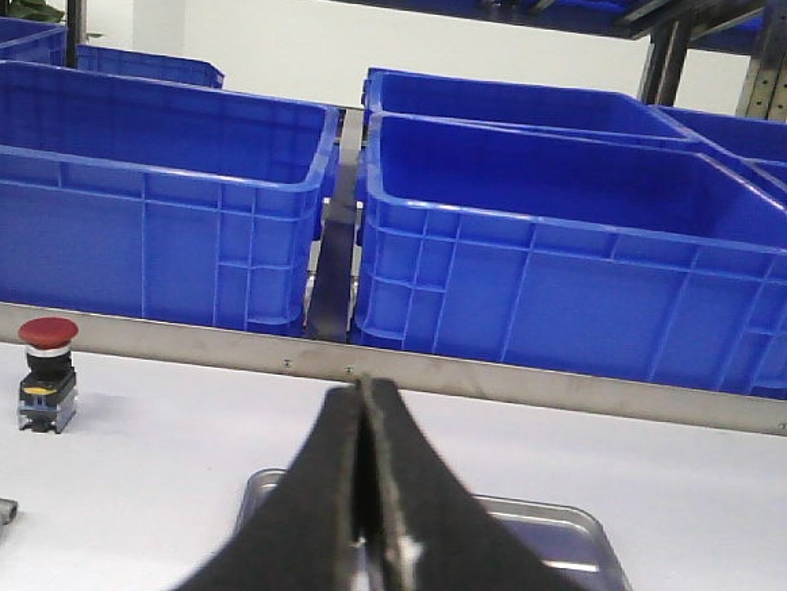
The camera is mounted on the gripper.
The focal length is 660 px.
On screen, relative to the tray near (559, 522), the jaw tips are higher.
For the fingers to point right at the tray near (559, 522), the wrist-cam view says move down.
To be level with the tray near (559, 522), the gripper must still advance 25.8 centimeters.
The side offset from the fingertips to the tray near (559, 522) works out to 13.4 centimeters to the right.
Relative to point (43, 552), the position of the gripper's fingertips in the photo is higher.
